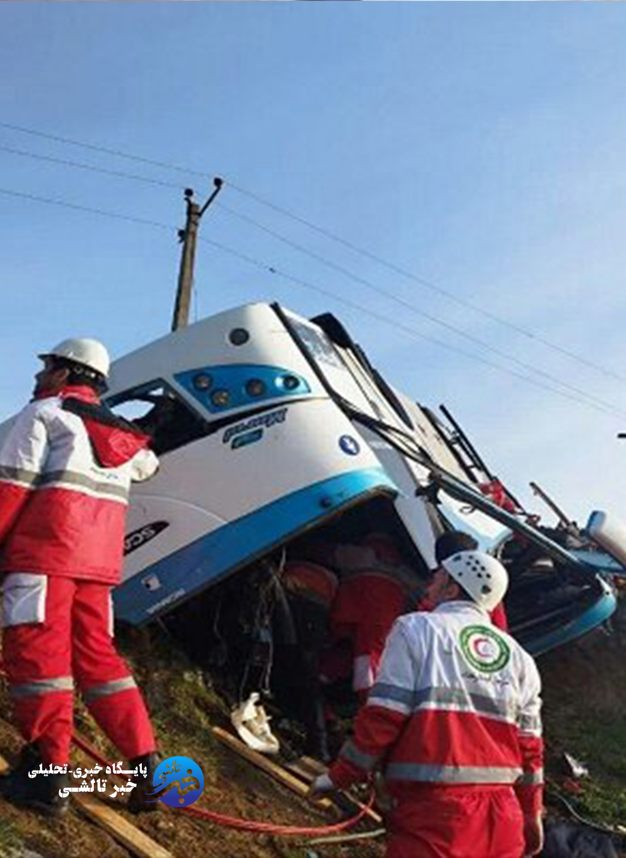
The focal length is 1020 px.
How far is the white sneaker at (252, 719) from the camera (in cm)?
556.6
